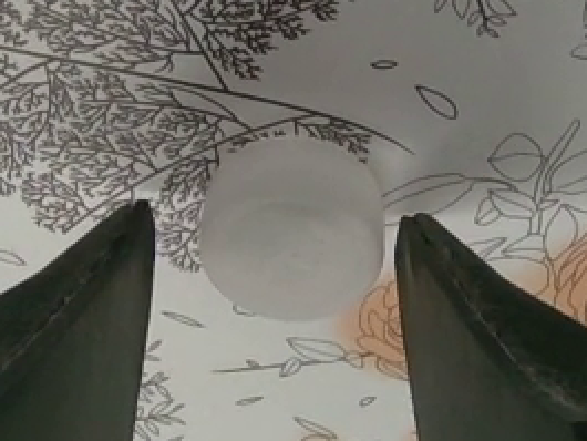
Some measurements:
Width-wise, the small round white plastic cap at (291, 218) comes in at 3.0cm.
